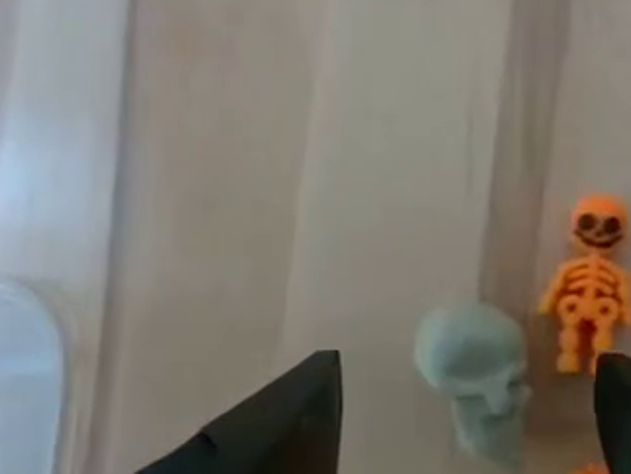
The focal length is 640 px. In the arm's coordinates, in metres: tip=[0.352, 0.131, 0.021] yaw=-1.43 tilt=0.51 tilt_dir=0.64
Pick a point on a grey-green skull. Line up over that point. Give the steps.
Grey-green skull: pixel (480, 382)
Spot straight below the gripper: (483, 375)
Gap right in the image ≈ 0.000 m
Gap up in the image ≈ -0.001 m
Image right, in the arm's axes = (cos(yaw), sin(yaw)) = (cos(-1.43), sin(-1.43)) = (0.140, -0.990)
Image up, in the arm's axes = (-sin(yaw), cos(yaw)) = (0.990, 0.140)
Move = gap right × image right + gap up × image up = 0.000 × (0.140, -0.990) + (-0.001) × (0.990, 0.140) = (-0.001, 0.000) m
Target = tip + move = (0.352, 0.131) + (-0.001, 0.000) = (0.351, 0.131) m
Distance to move = √((-0.001)² + 0.000²) = 0.001 m
Lined up before moving (within 0.02 m)? 0.001 < 0.02, so yes
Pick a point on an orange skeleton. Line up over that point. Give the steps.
Orange skeleton: pixel (588, 284)
Spot straight below the gripper: (483, 375)
Gap right in the image ≈ 0.021 m
Gap up in the image ≈ 0.017 m
Image right, in the arm's axes = (cos(yaw), sin(yaw)) = (cos(-1.43), sin(-1.43)) = (0.140, -0.990)
Image up, in the arm's axes = (-sin(yaw), cos(yaw)) = (0.990, 0.140)
Move = gap right × image right + gap up × image up = 0.021 × (0.140, -0.990) + 0.017 × (0.990, 0.140) = (0.020, -0.018) m
Target = tip + move = (0.352, 0.131) + (0.020, -0.018) = (0.372, 0.113) m
Distance to move = √(0.020² + (-0.018)²) = 0.027 m
Lined up before moving (within 0.02 m)? 0.027 ≥ 0.02, so no
